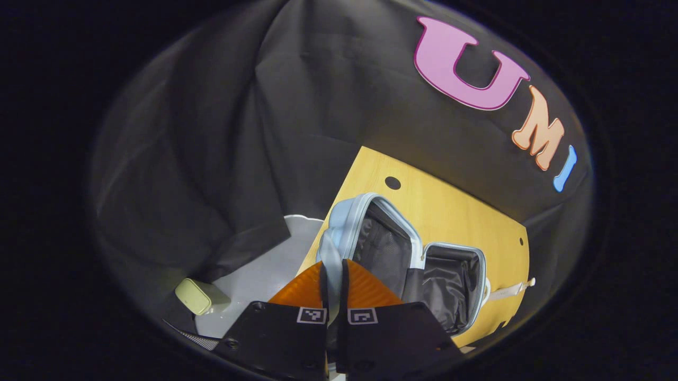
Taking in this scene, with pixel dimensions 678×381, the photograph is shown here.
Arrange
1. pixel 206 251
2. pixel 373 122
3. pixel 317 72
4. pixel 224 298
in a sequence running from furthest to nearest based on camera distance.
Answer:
pixel 224 298, pixel 206 251, pixel 373 122, pixel 317 72

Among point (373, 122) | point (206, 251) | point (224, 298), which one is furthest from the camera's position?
point (224, 298)

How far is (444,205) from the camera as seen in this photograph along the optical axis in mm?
492

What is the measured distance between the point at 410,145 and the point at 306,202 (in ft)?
2.132

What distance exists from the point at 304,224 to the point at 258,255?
38.3cm

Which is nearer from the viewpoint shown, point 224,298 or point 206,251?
point 206,251

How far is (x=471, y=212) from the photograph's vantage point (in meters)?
0.487

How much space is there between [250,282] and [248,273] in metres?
0.068

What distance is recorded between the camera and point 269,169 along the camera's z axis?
0.661 m

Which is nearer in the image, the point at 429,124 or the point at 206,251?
the point at 429,124

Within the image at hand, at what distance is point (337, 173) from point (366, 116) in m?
0.326

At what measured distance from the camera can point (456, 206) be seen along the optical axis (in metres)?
0.498

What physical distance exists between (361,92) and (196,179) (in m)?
0.560

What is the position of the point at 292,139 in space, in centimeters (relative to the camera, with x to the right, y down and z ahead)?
(-17.5, -23.0, 58.5)

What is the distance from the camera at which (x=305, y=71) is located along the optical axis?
1.185 feet

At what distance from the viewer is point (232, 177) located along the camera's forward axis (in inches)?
20.62

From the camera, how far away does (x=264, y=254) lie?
3.027 ft

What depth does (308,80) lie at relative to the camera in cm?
38.9

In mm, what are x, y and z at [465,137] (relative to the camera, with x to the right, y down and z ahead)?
(376, -191, 373)

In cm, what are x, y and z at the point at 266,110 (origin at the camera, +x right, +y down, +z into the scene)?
(-24.2, -31.4, 46.1)

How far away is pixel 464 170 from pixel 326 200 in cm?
68.8

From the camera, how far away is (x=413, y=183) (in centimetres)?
52.8
